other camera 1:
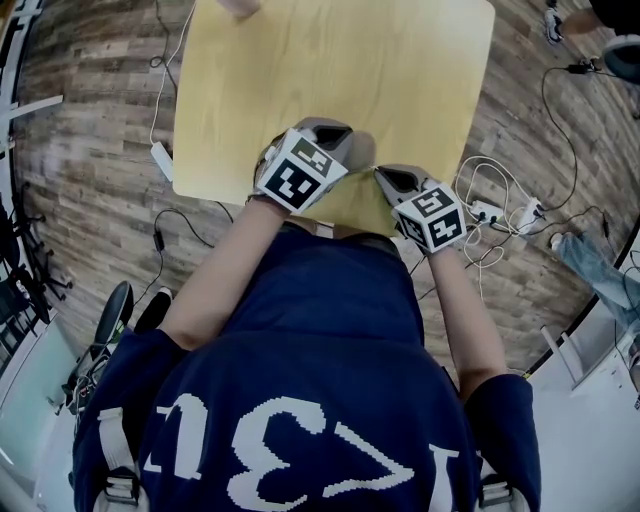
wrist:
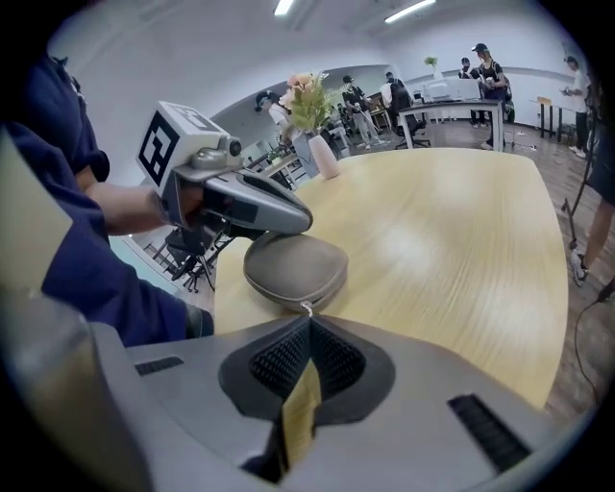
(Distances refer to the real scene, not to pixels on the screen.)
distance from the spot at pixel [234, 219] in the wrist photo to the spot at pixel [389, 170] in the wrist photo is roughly 326 millimetres
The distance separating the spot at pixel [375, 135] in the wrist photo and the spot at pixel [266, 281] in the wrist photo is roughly 4135 millimetres.
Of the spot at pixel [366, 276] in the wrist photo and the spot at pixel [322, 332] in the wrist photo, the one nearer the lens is the spot at pixel [322, 332] in the wrist photo.
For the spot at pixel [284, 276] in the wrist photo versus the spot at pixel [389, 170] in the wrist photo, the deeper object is the spot at pixel [389, 170] in the wrist photo.
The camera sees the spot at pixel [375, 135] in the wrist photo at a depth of 2879 millimetres.
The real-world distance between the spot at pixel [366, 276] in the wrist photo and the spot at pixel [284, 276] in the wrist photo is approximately 81 millimetres.
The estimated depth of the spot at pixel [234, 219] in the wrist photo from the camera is 127 millimetres.
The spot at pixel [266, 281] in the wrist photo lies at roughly 130 millimetres from the camera.
